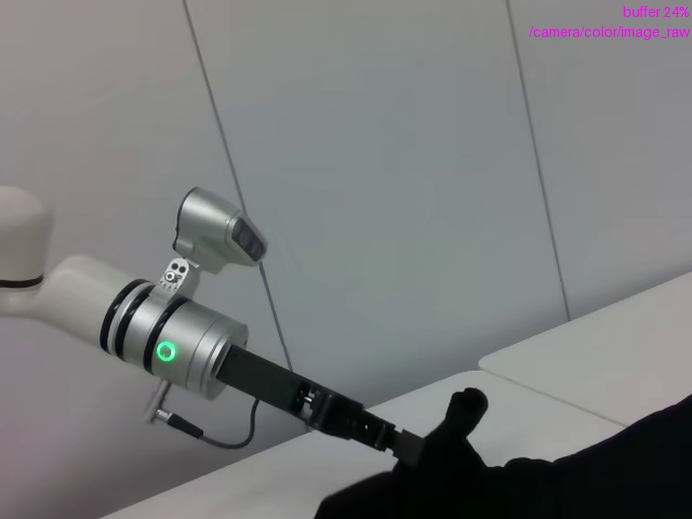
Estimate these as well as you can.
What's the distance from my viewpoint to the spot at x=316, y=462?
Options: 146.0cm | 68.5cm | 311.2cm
68.5cm
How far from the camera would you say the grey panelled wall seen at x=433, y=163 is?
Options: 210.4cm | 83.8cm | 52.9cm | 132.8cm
83.8cm
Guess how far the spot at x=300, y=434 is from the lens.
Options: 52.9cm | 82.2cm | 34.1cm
82.2cm
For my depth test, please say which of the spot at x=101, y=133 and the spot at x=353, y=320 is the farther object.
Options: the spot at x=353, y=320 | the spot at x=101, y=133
the spot at x=353, y=320
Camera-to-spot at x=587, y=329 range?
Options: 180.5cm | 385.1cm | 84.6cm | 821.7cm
84.6cm
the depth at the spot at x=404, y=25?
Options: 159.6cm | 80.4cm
80.4cm
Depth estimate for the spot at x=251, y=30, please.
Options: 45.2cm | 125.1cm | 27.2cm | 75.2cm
75.2cm
